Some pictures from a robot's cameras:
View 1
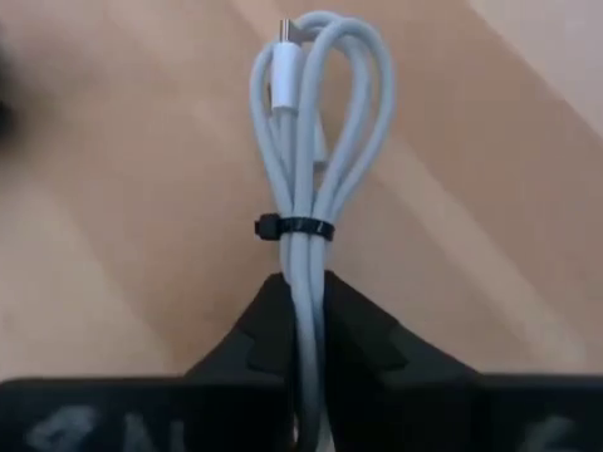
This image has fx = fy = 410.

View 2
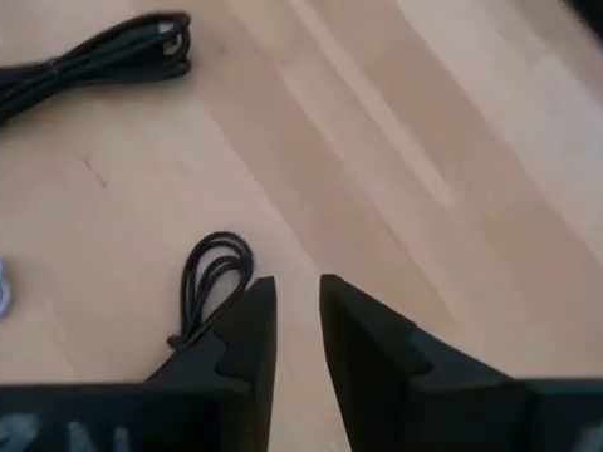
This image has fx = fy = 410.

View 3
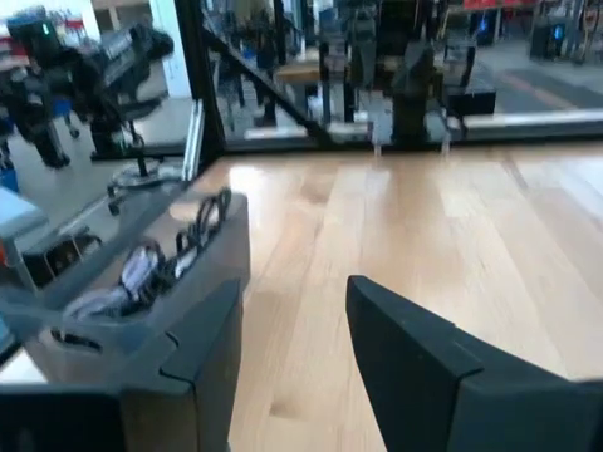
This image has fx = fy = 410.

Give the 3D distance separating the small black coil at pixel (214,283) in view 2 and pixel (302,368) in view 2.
6.6 cm.
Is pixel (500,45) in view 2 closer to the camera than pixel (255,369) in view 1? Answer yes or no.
No.
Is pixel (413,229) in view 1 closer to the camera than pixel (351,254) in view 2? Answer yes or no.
Yes.
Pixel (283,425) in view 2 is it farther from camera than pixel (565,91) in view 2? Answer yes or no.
No.
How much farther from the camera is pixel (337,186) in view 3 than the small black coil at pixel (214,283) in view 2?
38.5 cm.
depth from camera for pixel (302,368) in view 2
22.1 cm.
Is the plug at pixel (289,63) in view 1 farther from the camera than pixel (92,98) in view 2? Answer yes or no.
No.
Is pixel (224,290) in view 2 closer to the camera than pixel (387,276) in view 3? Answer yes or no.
Yes.
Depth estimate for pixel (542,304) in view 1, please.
12.9 cm.
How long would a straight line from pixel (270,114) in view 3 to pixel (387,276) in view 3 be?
52.0 cm.
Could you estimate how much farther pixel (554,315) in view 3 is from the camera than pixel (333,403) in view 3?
6.2 cm.
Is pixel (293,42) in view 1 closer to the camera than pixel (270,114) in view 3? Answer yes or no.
Yes.
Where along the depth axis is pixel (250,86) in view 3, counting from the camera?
78.1 cm.
